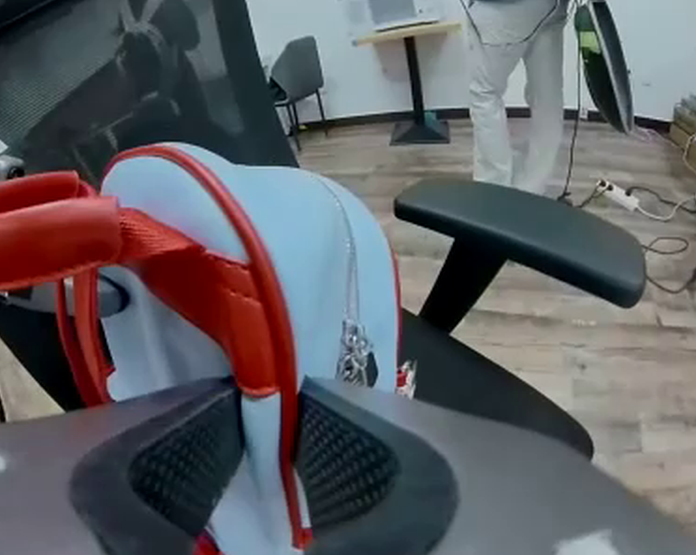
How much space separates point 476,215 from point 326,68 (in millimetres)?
2451

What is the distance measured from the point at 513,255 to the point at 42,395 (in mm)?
1646

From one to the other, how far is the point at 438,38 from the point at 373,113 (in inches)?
32.01

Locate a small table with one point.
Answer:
[401,36]

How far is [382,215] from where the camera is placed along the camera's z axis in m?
1.429

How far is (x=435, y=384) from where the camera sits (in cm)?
32.4

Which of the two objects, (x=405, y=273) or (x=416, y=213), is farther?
(x=405, y=273)

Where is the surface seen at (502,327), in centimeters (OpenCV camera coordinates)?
(50.4, 16.9, 92.3)

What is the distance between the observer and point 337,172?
182.1 centimetres

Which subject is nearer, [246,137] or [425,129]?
[246,137]

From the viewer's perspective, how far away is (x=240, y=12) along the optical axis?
254 millimetres

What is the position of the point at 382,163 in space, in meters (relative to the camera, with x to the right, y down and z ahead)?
(0.251, -0.741, 1.810)

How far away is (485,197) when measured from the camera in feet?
0.937

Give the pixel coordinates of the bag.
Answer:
[324,247]

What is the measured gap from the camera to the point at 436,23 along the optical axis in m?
1.422

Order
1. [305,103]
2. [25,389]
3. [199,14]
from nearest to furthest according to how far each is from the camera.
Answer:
[199,14], [25,389], [305,103]

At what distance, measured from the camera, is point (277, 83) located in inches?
72.61

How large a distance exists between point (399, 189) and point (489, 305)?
0.848 m

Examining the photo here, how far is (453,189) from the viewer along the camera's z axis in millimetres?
305
